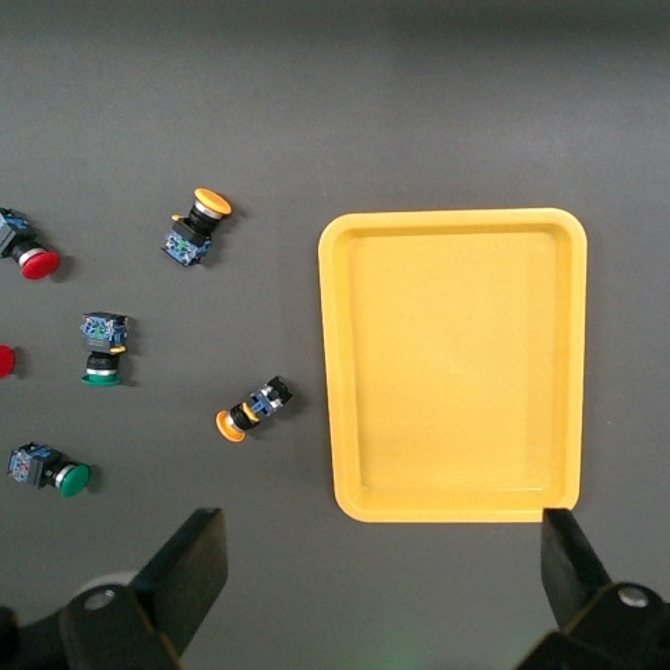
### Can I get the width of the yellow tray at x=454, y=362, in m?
0.268m

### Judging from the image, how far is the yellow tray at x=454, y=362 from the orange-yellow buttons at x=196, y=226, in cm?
30.1cm

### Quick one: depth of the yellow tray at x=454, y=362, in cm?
57.9cm

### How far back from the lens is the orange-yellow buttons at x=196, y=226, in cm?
54.7cm

